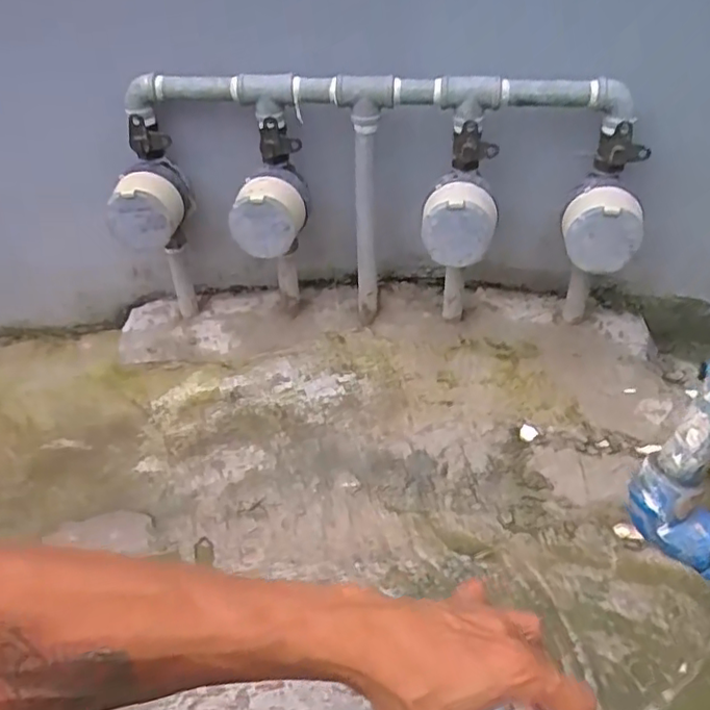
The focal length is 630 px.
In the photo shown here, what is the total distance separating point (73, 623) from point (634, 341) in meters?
0.789

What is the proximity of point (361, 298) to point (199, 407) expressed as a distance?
27.4 cm

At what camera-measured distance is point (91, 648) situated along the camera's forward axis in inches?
10.91

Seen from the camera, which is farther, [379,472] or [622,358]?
[622,358]

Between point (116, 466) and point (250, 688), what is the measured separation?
0.343 m

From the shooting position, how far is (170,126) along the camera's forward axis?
78.7 centimetres

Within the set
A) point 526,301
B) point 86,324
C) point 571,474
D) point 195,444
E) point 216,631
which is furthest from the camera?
point 86,324

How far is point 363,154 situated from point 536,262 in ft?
1.006

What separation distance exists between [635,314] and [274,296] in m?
0.540

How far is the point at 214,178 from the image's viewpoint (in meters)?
0.860

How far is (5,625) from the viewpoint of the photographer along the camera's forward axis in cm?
26.6

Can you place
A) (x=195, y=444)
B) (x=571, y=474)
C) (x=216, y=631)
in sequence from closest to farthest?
(x=216, y=631), (x=571, y=474), (x=195, y=444)

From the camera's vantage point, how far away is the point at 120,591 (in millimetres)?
289

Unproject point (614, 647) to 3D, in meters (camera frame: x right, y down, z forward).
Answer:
(0.253, 0.284, 0.615)

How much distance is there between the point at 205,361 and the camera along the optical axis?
3.061 feet

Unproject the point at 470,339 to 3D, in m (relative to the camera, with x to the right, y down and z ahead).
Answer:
(0.159, -0.021, 0.875)

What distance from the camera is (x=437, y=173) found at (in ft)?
2.647

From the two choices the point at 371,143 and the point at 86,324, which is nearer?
the point at 371,143

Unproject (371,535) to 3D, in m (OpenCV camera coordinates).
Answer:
(0.018, 0.204, 0.714)

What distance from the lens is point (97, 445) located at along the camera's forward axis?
0.858 m

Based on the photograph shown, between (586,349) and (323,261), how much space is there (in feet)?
1.314

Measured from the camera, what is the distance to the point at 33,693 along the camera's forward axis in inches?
10.71

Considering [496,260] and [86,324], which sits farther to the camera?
[86,324]
